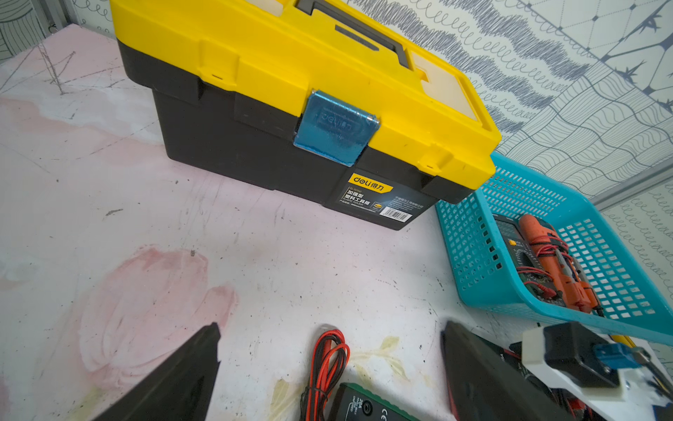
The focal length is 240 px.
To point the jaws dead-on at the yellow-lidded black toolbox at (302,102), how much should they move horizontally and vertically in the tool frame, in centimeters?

left 2.5 cm; up 7.0 cm

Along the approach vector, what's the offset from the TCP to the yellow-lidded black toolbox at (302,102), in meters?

0.151 m

